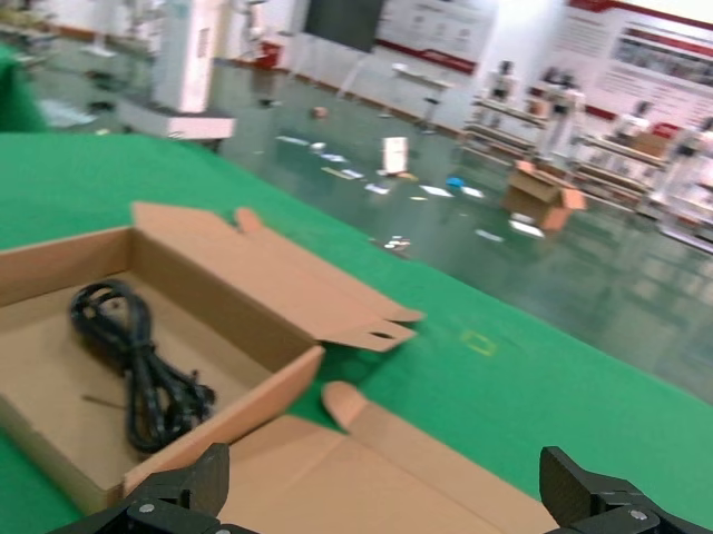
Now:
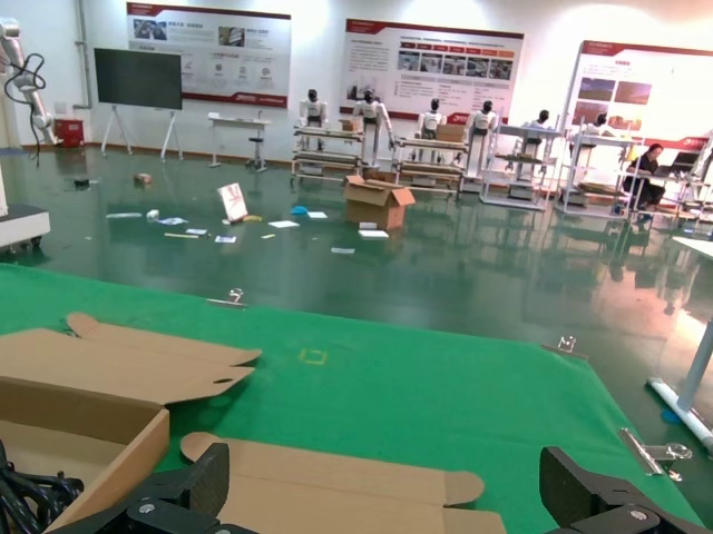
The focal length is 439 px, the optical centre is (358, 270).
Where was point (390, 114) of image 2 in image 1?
[585, 106]
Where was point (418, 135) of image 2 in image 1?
[608, 137]
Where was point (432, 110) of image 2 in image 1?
[636, 113]
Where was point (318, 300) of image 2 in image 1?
hidden
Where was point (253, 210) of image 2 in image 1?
[410, 169]
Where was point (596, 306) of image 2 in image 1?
out of view
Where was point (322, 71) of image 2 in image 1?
[524, 44]
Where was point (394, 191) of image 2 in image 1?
[565, 191]
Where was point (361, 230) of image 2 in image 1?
[513, 221]
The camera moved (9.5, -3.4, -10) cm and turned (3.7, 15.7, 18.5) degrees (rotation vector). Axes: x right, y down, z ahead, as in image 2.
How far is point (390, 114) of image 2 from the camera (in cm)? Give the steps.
Same point in image 1: (585, 106)
Lens distortion: small
With the camera's turn undone = (585, 106) rotated by (-3.7, -15.7, -18.5) degrees = (396, 110)
Disparity in x = 396 - 390 = 6 px, too small to triangulate
Depth ≈ 601.3 cm
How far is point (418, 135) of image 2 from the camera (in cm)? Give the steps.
Same point in image 1: (608, 137)
Lens distortion: small
With the camera's turn undone = (608, 137) rotated by (-3.7, -15.7, -18.5) degrees = (423, 132)
Disparity in x = 423 - 418 = 5 px, too small to triangulate
Depth ≈ 604.8 cm
